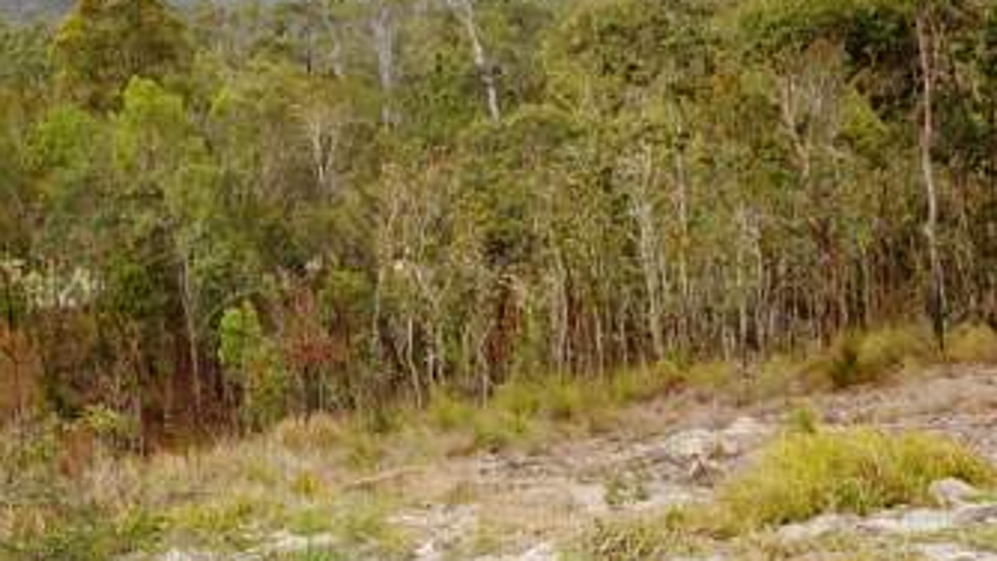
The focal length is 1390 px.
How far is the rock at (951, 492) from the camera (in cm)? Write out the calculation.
Opposite edges: (930, 492), (977, 492)
True size ≈ 28.7 cm
Size in the image = 977 - 930 = 47 px
Depth = focal length × true size / size in the image = 1390 × 28.7 / 47 = 848.8 cm
